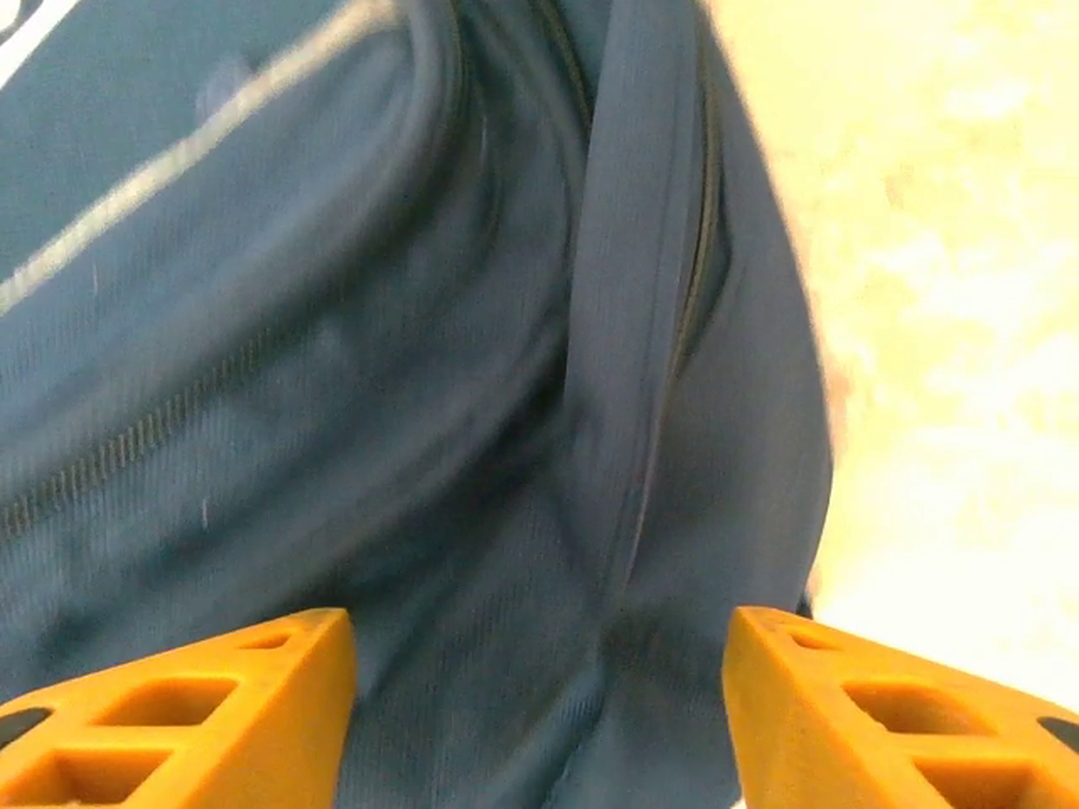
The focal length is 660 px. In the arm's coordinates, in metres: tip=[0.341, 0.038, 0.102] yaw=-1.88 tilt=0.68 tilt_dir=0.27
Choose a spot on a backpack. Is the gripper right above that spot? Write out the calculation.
Backpack: at (407, 319)
Where the gripper would land: (670, 574)
Offset right in the image ≈ -0.059 m
Offset up in the image ≈ 0.063 m
Image right, in the arm's axes = (cos(yaw), sin(yaw)) = (cos(-1.88), sin(-1.88)) = (-0.304, -0.953)
Image up, in the arm's axes = (-sin(yaw), cos(yaw)) = (0.953, -0.304)
Move = offset right × image right + offset up × image up = -0.059 × (-0.304, -0.953) + 0.063 × (0.953, -0.304) = (0.078, 0.037) m
Goal = tip + move = (0.341, 0.038) + (0.078, 0.037) = (0.419, 0.075) m
Length of the move = √(0.078² + 0.037²) = 0.086 m
Lined up (within 0.02 m)? 0.086 ≥ 0.02, so no
